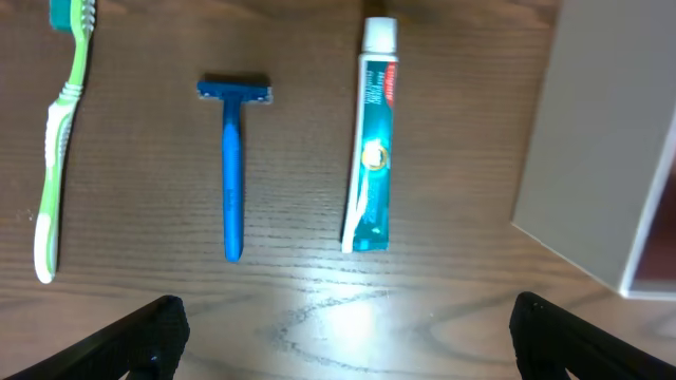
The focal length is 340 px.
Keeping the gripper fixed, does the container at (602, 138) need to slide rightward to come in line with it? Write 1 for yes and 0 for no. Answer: 0
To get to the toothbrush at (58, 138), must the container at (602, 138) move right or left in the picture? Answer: left
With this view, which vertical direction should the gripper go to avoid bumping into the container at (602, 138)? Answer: down
